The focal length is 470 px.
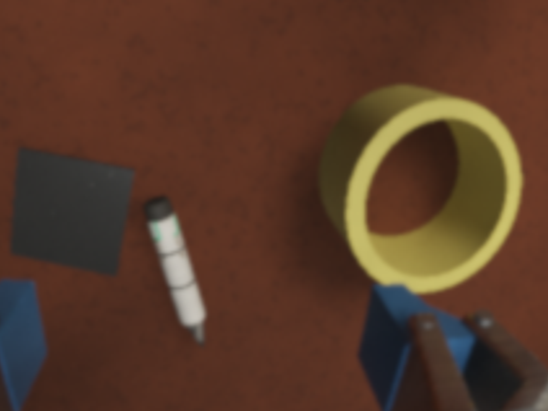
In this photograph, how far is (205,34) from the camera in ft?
0.689

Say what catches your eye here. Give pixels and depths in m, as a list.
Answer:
- tile (71,210): 0.226 m
- marker (177,264): 0.233 m

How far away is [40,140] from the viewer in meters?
0.213

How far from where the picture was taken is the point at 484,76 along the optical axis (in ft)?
0.785

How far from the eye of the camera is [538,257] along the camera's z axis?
28.9 centimetres

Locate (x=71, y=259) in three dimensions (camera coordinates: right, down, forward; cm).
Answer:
(-10.8, 2.9, 23.5)

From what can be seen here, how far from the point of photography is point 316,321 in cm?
27.6

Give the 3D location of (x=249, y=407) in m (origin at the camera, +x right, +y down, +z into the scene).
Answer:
(-0.013, 0.133, 0.293)

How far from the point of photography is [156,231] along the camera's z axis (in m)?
0.226

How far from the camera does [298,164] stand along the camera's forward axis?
0.240m

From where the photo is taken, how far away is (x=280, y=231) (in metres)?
0.251
